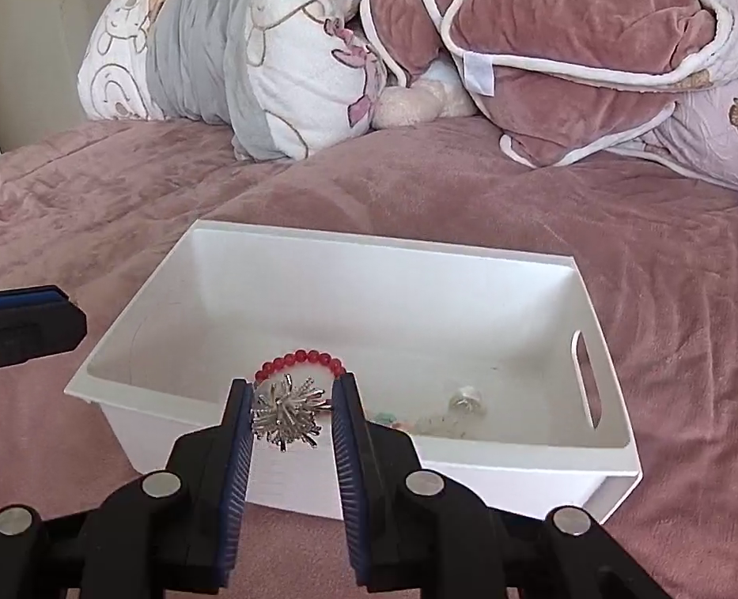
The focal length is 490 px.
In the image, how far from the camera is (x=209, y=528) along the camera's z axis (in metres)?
0.072

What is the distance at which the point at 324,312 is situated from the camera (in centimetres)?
37.3

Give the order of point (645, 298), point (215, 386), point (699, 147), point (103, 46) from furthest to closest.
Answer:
1. point (103, 46)
2. point (699, 147)
3. point (645, 298)
4. point (215, 386)

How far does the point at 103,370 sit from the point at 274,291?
15.6cm

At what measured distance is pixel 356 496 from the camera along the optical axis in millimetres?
82

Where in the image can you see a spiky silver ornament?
(288,416)

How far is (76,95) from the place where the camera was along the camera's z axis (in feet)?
7.805

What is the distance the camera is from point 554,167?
654 mm

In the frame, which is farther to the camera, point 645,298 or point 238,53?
point 238,53

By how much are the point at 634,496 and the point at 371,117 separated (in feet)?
1.997

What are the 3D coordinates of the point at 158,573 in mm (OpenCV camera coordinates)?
(-31, 44, 62)

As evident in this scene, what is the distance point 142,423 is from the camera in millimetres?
230

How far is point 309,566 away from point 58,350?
0.187 metres

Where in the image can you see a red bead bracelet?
(300,358)

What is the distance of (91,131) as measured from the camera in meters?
1.015

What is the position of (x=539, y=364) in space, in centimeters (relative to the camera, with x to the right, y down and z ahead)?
(13.7, 5.3, 37.0)

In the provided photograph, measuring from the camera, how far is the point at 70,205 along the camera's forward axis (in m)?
0.706

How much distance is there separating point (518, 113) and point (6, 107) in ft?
8.713
